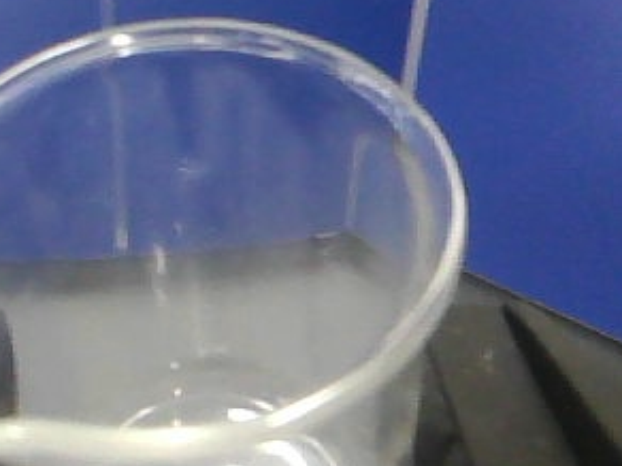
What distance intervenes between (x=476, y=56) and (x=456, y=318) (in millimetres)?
1272

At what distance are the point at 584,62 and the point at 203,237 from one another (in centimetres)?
120.8

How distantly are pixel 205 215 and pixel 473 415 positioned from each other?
0.046 meters

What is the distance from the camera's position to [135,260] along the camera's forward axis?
131 mm

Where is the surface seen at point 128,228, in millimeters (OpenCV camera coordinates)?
(-22, 0, 127)

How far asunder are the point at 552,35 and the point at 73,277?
1.218 m

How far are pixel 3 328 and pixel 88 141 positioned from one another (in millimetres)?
23

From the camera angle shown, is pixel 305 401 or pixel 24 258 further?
pixel 24 258

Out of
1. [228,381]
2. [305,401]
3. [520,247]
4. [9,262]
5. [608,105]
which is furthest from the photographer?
[520,247]

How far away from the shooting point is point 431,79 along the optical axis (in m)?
1.401

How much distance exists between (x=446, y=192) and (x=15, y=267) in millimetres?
48

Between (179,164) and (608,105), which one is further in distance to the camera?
(608,105)

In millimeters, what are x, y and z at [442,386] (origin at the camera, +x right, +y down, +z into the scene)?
(12, 14, 101)

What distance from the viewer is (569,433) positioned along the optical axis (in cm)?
9.5

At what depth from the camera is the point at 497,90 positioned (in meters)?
1.360

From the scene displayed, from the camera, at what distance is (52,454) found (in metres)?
0.088

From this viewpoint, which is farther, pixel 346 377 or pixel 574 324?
pixel 574 324

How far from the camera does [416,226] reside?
0.115m

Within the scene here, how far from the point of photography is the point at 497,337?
0.108 meters

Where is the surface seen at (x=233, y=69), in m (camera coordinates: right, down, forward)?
(-0.008, -0.018, 0.115)

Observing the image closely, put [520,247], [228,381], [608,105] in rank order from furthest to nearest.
[520,247] → [608,105] → [228,381]

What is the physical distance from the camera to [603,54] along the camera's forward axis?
49.43 inches

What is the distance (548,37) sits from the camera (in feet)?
4.199
